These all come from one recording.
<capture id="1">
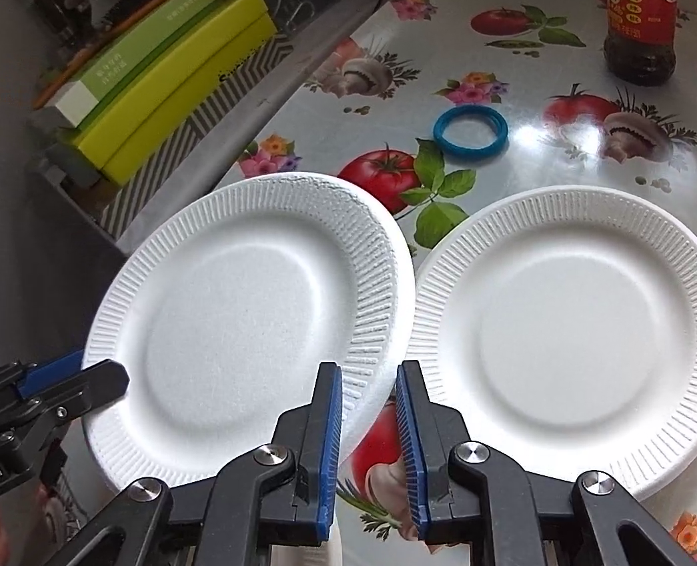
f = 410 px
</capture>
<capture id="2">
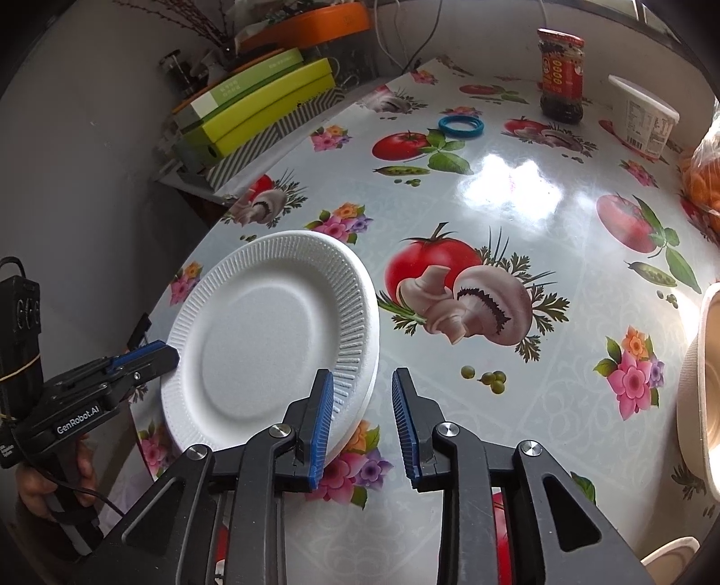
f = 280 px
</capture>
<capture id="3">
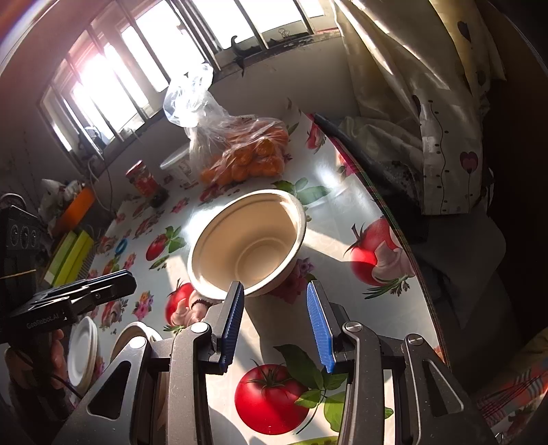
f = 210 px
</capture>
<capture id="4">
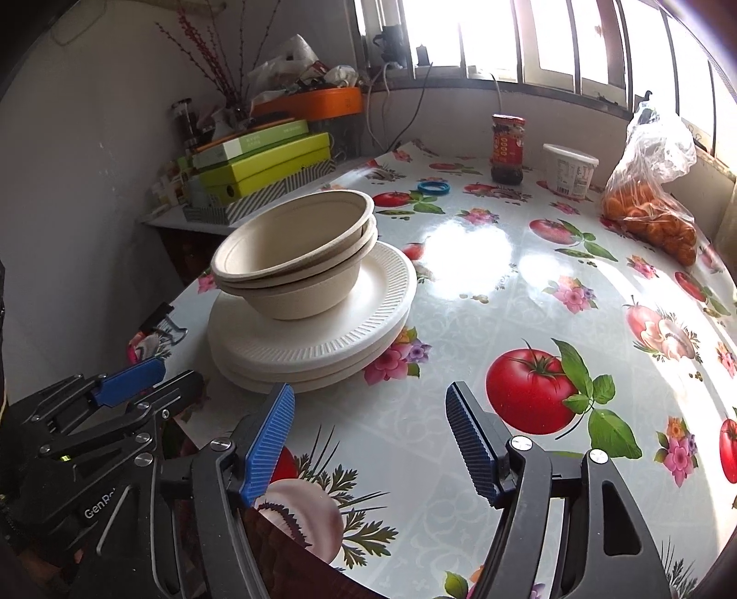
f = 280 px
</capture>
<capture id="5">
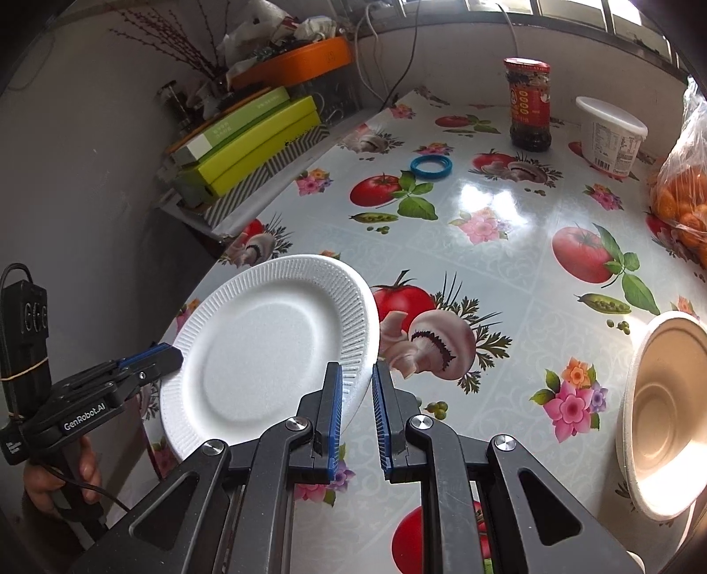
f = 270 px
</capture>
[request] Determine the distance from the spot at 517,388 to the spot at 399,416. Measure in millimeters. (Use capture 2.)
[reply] approximately 74 millimeters
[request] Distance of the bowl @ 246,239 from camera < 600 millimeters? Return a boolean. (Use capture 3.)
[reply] true
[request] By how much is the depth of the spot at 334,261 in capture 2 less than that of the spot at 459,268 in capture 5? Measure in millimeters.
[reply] 49 millimeters
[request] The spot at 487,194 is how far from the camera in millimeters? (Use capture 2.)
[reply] approximately 194 millimeters
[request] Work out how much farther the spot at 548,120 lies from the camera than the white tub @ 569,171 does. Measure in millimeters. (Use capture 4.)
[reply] approximately 69 millimeters
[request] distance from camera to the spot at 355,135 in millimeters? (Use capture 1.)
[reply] approximately 322 millimeters
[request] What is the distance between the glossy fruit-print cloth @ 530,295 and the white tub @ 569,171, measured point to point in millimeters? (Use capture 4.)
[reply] approximately 356 millimeters
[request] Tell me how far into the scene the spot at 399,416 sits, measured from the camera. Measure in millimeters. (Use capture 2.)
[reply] approximately 94 millimeters
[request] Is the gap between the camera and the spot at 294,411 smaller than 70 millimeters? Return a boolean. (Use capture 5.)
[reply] false
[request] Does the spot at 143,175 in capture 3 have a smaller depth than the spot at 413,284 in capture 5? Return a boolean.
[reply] false
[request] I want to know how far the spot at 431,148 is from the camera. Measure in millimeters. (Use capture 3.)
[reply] approximately 289 millimeters
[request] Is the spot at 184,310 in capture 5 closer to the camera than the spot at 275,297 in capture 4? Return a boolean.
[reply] false
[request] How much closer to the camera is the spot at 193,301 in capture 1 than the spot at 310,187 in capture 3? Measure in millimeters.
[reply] 104 millimeters
